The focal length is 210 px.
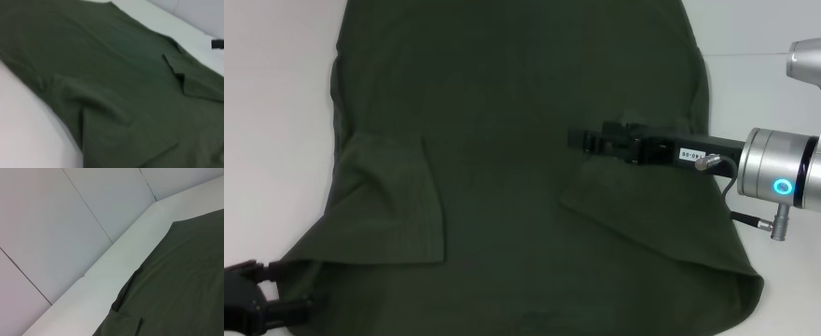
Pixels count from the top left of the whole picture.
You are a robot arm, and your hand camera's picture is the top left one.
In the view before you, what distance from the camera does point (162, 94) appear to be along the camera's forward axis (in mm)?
409

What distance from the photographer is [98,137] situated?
27.2cm

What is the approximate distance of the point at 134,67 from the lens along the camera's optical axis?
0.465 m

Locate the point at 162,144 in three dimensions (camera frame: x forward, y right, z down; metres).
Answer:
(0.298, 0.074, 0.082)

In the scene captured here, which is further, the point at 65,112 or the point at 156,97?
the point at 156,97

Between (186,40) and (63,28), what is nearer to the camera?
(63,28)

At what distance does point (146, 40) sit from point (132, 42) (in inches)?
2.40

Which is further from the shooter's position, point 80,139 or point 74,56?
point 74,56

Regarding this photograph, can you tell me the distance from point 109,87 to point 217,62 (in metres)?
0.440

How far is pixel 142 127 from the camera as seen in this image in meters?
0.313

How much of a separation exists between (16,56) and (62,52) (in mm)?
91

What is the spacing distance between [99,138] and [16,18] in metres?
0.375

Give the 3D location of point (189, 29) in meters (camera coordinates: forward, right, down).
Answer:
(0.893, 0.330, -0.232)

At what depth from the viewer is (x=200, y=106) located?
41.2cm

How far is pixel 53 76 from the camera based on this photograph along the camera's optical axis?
0.350 metres

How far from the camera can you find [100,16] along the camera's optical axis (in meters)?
0.682

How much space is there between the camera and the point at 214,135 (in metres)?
0.349

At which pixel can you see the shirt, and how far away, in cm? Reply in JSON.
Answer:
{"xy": [115, 87], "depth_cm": 37.9}
